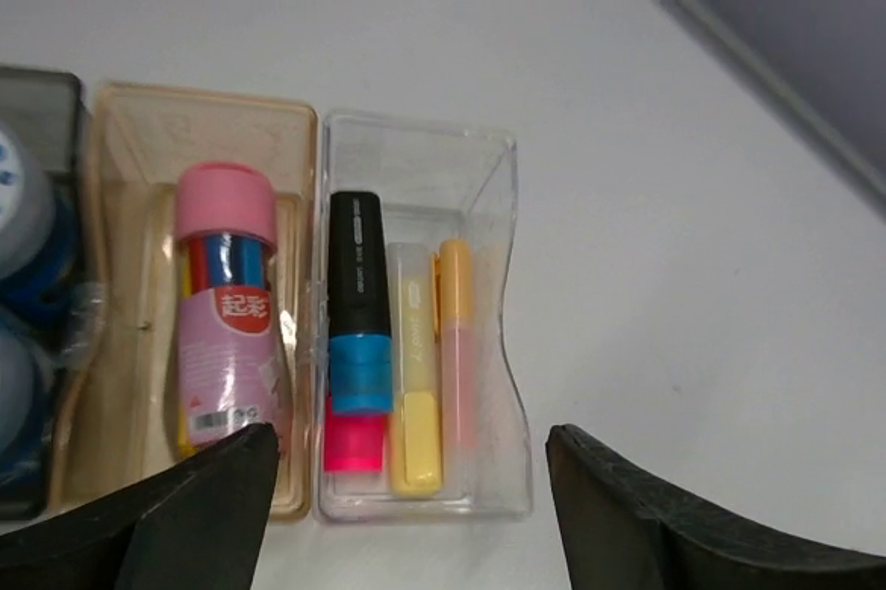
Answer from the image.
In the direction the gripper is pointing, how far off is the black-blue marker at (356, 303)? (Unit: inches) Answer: Approximately 3.9 in.
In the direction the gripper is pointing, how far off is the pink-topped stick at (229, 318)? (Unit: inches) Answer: Approximately 3.0 in.
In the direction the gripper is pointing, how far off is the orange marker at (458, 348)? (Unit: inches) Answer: Approximately 4.0 in.
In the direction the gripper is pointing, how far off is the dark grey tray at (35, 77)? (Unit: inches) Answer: Approximately 5.2 in.
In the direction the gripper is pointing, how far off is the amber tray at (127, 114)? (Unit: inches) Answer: Approximately 5.4 in.
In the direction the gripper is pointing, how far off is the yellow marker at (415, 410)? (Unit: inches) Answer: Approximately 2.7 in.
